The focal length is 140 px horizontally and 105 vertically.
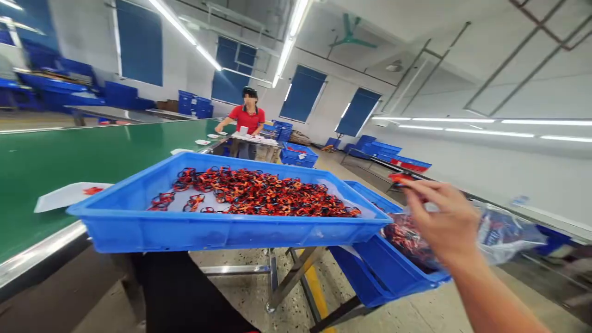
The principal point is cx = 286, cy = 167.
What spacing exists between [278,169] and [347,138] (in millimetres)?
8128

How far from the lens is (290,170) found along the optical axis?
2.180ft

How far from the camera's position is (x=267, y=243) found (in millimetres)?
363

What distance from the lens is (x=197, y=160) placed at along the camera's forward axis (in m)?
0.590

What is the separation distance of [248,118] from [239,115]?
0.120 metres

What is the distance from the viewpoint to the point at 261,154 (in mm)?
3379

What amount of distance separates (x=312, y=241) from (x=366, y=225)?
0.158m

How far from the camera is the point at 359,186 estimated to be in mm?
1029

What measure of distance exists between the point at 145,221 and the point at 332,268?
1.238 m

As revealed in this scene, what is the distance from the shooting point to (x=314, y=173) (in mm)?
716

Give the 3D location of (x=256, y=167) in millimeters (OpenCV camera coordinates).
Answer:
(-127, 0, 619)

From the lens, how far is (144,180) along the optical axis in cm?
35.2

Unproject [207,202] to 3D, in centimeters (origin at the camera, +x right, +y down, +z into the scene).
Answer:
(-25.6, 15.1, 47.0)

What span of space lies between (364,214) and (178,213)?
0.509 meters

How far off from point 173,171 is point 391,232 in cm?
81.4

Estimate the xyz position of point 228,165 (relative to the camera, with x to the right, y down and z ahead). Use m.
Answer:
(-0.245, -0.013, 0.607)

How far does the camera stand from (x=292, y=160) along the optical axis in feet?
5.659

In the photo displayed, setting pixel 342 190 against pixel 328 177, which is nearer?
pixel 342 190

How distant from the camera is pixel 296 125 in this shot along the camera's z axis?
706.5cm
